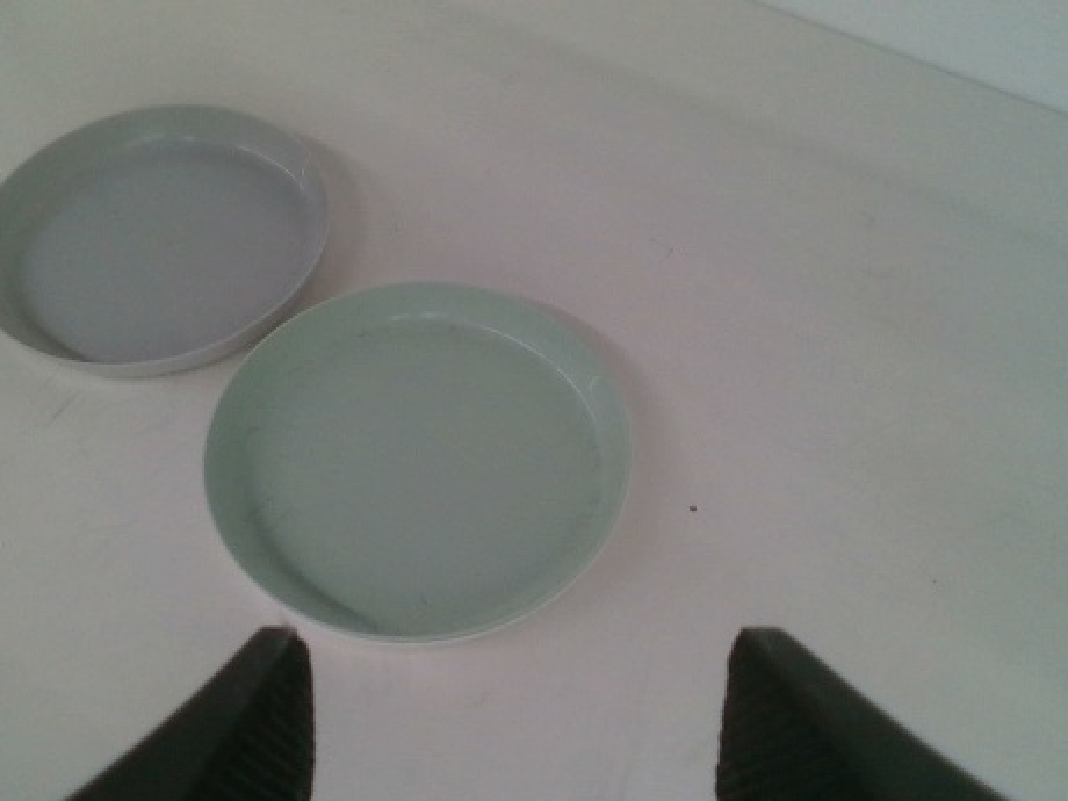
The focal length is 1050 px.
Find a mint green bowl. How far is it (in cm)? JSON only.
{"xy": [416, 456], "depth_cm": 46.6}
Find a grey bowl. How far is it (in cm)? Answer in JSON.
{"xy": [152, 233], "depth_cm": 55.9}
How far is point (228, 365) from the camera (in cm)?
51.1
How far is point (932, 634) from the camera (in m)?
0.41
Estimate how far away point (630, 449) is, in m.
0.45
